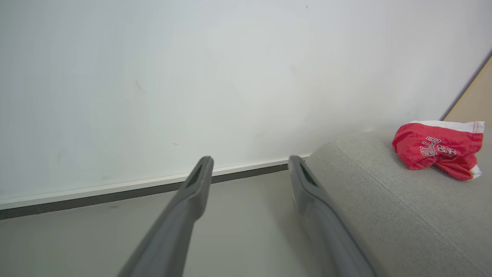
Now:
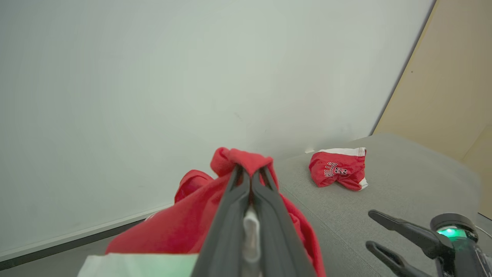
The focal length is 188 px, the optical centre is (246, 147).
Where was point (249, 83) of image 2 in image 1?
[317, 29]
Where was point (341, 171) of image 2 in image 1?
[448, 150]
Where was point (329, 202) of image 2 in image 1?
[427, 191]
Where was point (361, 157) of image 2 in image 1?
[477, 134]
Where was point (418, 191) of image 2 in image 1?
out of view
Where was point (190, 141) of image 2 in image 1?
[237, 98]
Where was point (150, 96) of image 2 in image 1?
[197, 27]
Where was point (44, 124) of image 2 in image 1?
[71, 47]
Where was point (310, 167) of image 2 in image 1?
[395, 142]
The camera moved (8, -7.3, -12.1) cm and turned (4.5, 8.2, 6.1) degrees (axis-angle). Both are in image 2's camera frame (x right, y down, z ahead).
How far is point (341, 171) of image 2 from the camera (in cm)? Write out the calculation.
Match in image 1: (448, 150)
Lens distortion: too large to triangulate
Depth ≈ 54.1 cm
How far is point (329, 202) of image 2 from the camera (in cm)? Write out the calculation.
Match in image 1: (427, 191)
Lens distortion: too large to triangulate
Depth ≈ 51.3 cm
